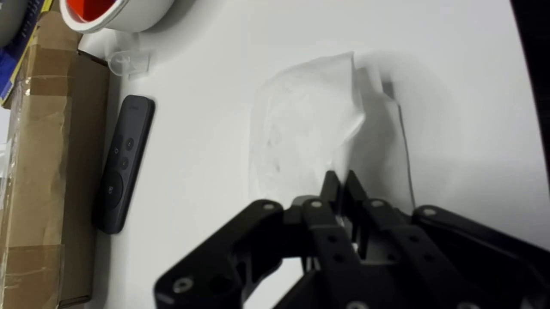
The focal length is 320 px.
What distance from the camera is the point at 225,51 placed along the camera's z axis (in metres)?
0.274

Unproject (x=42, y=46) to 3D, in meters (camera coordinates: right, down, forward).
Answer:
(-0.226, -0.106, 0.305)

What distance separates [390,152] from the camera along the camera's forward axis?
17.9cm

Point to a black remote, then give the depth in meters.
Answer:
(125,162), 0.311 meters

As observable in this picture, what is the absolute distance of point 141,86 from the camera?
0.332m

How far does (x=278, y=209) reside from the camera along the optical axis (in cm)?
11.9

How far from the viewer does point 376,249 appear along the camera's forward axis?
113mm

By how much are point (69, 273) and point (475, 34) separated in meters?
0.370

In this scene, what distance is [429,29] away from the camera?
0.187 m

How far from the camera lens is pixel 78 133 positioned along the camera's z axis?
31.5 cm

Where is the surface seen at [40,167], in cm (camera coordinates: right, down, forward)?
(-21.4, 1.1, 28.5)

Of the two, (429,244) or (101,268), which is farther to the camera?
(101,268)

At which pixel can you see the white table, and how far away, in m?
(206, 128), 0.271 m

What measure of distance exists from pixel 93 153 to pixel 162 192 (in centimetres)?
10.7

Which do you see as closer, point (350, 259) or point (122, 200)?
point (350, 259)

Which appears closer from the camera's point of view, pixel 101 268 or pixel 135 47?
pixel 101 268

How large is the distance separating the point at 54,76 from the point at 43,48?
3.0cm

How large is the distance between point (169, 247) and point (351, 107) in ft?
0.655

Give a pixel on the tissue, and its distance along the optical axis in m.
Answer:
[300, 119], 0.179 m

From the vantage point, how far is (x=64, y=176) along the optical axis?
289 mm

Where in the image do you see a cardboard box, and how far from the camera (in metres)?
(42,172), 0.285 metres
